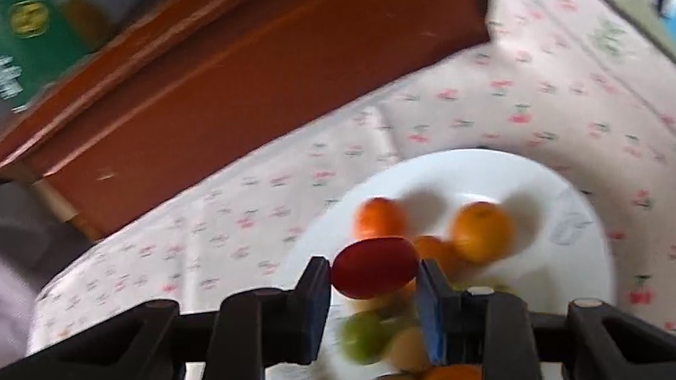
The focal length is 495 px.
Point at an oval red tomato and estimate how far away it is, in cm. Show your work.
Location: (374, 268)
Edge pixels: (370, 239), (378, 297)
Span in the image = sqrt((378 - 370)**2 + (297 - 239)**2) = 59 px
Physical span ~ 1.8 cm
Distance = focal length * physical span / span in the image = 495 * 1.8 / 59 = 15.1 cm
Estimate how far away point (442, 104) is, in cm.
37.7
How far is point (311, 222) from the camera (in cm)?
35.5
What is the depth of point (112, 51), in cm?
33.0
